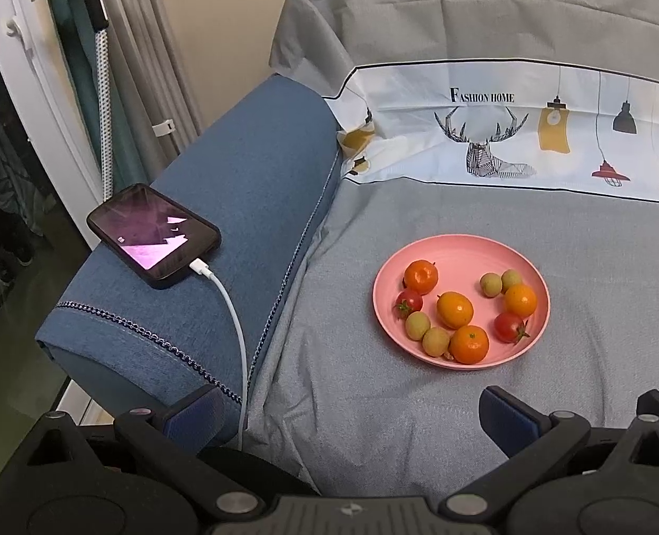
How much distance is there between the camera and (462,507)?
0.055 metres

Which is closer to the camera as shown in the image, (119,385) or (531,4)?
(119,385)

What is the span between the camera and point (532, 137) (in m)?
0.657

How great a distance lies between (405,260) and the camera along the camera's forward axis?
47.8 centimetres

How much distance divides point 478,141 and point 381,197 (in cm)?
25.0

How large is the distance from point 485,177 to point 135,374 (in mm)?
589

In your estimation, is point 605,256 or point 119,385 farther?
point 605,256

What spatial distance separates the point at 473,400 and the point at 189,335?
26.4 centimetres

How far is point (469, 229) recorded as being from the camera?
530mm

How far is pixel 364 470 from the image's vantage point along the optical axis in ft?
1.028

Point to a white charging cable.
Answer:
(242, 349)

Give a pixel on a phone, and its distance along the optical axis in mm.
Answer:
(154, 235), 336 mm

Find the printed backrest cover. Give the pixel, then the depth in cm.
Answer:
[548,132], 64.7 cm

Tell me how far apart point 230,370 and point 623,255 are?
1.702 feet

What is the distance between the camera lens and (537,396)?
32.8 cm

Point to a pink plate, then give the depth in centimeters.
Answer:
(474,253), 47.4 centimeters

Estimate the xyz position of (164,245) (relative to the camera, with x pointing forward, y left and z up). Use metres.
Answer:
(0.327, 0.147, 0.021)

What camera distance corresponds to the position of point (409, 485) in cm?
29.8

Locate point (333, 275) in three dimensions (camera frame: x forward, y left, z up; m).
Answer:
(0.493, -0.005, -0.010)

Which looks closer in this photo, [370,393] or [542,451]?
[542,451]

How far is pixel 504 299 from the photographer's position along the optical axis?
0.399m
